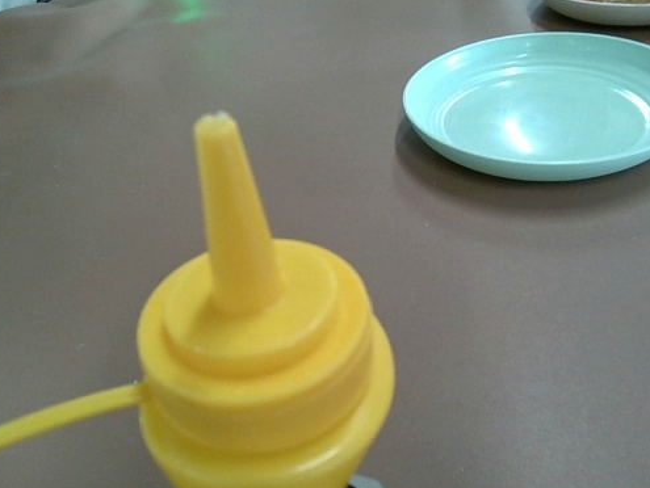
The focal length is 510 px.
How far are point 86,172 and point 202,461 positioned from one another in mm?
409

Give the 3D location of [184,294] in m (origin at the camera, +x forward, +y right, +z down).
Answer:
(0.085, -0.023, 0.008)

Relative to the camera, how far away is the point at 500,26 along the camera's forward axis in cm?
52.3

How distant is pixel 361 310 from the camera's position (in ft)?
0.288

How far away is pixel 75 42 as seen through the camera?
70.9 centimetres

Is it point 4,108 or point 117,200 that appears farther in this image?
point 4,108

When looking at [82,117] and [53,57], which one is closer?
[82,117]

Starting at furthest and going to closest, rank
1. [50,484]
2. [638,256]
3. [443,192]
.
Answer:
[443,192] > [638,256] > [50,484]

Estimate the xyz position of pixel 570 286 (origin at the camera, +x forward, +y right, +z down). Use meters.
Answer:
(0.257, 0.127, 0.022)

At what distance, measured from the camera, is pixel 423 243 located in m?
0.301

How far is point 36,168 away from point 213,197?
451 millimetres

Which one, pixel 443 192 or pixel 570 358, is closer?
pixel 570 358

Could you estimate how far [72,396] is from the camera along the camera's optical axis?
0.260 m

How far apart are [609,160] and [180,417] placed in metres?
0.290

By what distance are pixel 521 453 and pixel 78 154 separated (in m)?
0.434

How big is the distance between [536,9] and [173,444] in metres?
0.593

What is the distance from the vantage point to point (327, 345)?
0.081 meters

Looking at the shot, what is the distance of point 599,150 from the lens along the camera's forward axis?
1.076 feet

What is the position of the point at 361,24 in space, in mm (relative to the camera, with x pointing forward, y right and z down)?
(589, 42, -249)

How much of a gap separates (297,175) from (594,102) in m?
0.226

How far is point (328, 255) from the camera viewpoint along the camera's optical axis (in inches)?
3.92

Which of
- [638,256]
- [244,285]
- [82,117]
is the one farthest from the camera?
[82,117]

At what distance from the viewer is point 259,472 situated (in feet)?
0.267
